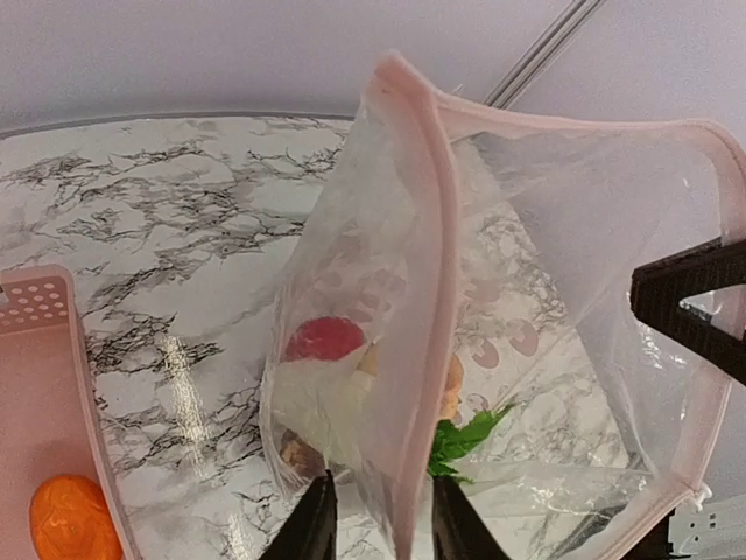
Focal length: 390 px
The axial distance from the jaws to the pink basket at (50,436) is 9.6 centimeters.
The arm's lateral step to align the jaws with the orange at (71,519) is 21.1 centimeters to the left.
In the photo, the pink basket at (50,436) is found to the left of the gripper.
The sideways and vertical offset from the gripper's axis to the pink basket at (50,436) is 27.6 centimeters to the left and 12.2 centimeters down.
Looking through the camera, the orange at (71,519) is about 17.8 centimeters away.
